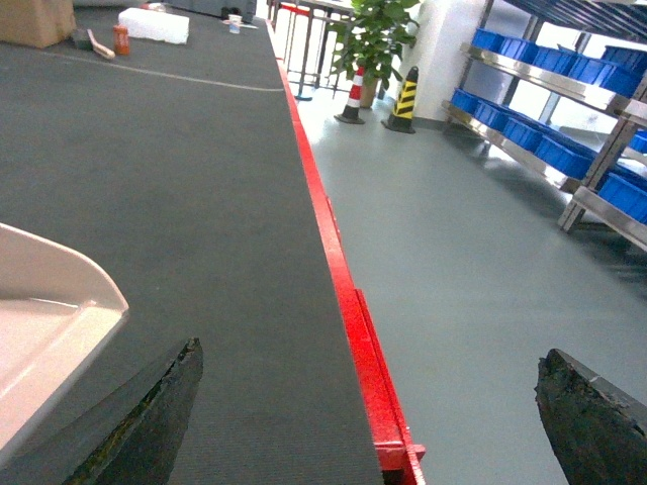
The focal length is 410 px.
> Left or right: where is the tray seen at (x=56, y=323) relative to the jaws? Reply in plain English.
I'd say left.
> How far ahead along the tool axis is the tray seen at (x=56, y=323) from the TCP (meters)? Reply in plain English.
Roughly 0.094 meters ahead of the tips.
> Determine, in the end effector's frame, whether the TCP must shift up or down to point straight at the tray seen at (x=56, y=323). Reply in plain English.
It's down.
